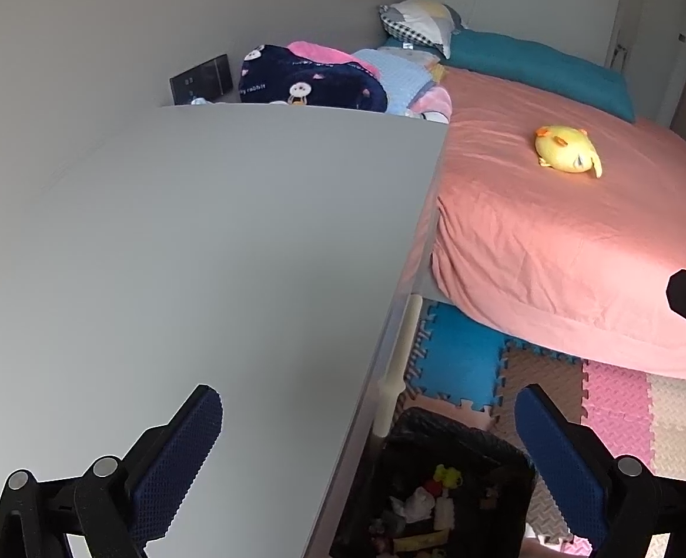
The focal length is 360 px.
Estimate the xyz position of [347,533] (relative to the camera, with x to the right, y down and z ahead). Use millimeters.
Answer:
(0, 453, 537)

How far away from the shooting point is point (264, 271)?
24.6 cm

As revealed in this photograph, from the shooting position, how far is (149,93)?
50.7 centimetres

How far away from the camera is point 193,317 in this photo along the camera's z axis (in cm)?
22.0

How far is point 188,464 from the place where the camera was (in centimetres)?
8.1

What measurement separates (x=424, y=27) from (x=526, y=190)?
1.23 metres

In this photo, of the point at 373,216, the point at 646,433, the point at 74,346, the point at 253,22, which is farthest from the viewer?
the point at 646,433

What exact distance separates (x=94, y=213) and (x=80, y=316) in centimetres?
14.9

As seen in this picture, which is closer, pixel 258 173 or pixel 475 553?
pixel 258 173

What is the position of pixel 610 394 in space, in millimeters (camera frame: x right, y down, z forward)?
(840, 357, 878)

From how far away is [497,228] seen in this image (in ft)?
2.60

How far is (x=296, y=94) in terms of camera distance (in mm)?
613

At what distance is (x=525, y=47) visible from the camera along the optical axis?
146.9 cm

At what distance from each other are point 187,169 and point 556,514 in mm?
1051

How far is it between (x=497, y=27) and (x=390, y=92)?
2.23 meters

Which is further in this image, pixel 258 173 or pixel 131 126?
pixel 131 126

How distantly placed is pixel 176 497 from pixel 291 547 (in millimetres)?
90

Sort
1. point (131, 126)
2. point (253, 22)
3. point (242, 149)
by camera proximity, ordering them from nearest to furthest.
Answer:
point (242, 149) → point (131, 126) → point (253, 22)

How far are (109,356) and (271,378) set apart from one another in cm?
11.6

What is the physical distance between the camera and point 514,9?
6.506ft

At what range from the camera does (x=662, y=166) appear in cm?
101.8

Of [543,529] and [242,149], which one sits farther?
[543,529]

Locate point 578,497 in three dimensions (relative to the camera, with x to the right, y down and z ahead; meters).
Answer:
(0.053, 0.050, 0.059)
